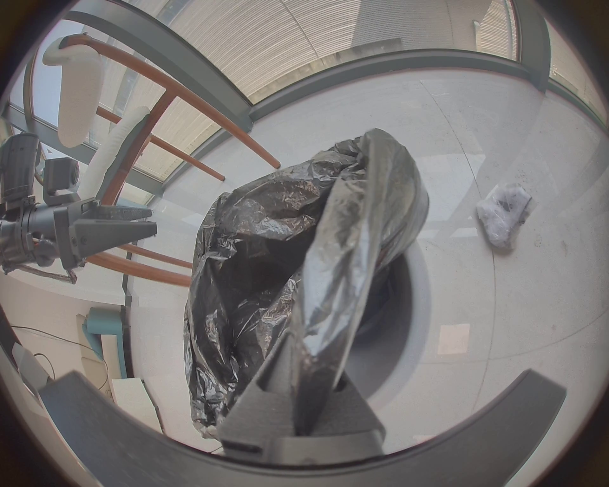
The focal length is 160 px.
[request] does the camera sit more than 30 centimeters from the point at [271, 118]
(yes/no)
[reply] Yes
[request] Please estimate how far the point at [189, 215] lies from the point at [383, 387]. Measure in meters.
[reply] ~1.037 meters
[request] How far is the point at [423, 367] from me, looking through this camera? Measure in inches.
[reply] ~8.2 inches
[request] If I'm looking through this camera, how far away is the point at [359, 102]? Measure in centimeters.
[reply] ~41.5 centimeters
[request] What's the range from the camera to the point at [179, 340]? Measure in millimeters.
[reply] ~610 millimeters
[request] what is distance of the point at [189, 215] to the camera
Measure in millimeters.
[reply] ~777 millimeters
